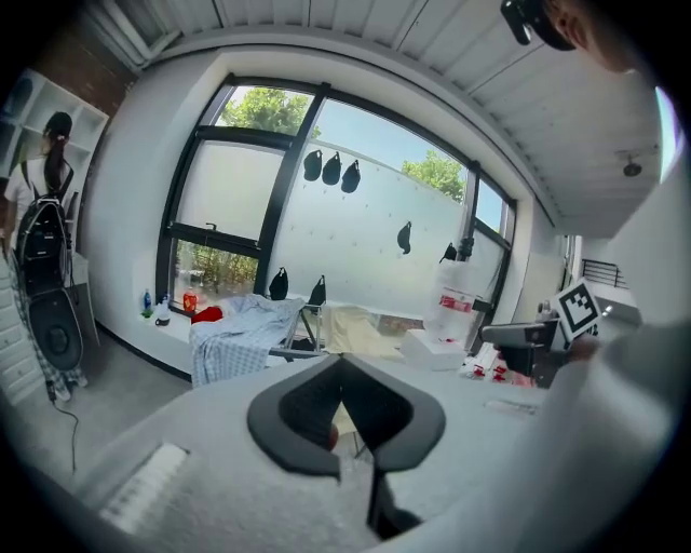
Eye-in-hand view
Give the 3D distance separating the point at (346, 299) and the point at (448, 188). I need it in metres. Leave out the unit.
1.46

If I'm looking through this camera, how far away is the point at (329, 304)? I need it in metres. Leave out the unit.
1.31

Tell me the distance from the viewpoint to the point at (346, 299). I need it in metres. Leave out the unit.
1.33

